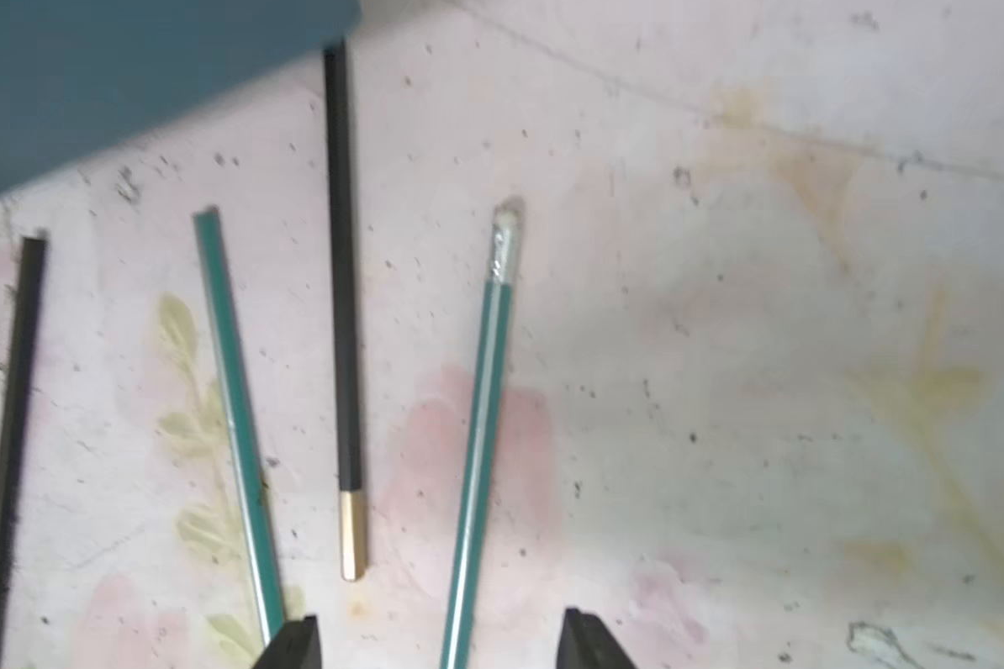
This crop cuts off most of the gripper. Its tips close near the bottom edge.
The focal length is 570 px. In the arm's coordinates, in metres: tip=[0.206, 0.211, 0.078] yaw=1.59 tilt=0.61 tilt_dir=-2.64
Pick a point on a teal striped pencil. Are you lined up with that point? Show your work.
Teal striped pencil: at (475, 462)
Going straight down, the gripper lands at: (509, 539)
Error right in the picture ≈ -0.009 m
Error up in the picture ≈ 0.019 m
Picture right, in the arm's axes = (cos(yaw), sin(yaw)) = (cos(1.59), sin(1.59)) = (-0.019, 1.000)
Picture up, in the arm's axes = (-sin(yaw), cos(yaw)) = (-1.000, -0.019)
Move = error right × picture right + error up × picture up = -0.009 × (-0.019, 1.000) + 0.019 × (-1.000, -0.019) = (-0.019, -0.009) m
New position = tip + move = (0.206, 0.211) + (-0.019, -0.009) = (0.187, 0.202) m
Distance to move = √((-0.019)² + (-0.009)²) = 0.021 m
Lined up (within 0.02 m)? 0.021 ≥ 0.02, so no
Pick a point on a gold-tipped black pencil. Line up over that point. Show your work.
Gold-tipped black pencil: at (343, 288)
Going straight down, the gripper lands at: (509, 539)
Error right in the picture ≈ -0.049 m
Error up in the picture ≈ 0.066 m
Picture right, in the arm's axes = (cos(yaw), sin(yaw)) = (cos(1.59), sin(1.59)) = (-0.019, 1.000)
Picture up, in the arm's axes = (-sin(yaw), cos(yaw)) = (-1.000, -0.019)
Move = error right × picture right + error up × picture up = -0.049 × (-0.019, 1.000) + 0.066 × (-1.000, -0.019) = (-0.065, -0.050) m
New position = tip + move = (0.206, 0.211) + (-0.065, -0.050) = (0.141, 0.161) m
Distance to move = √((-0.065)² + (-0.050)²) = 0.082 m
Lined up before the move (within 0.02 m)? 0.082 ≥ 0.02, so no
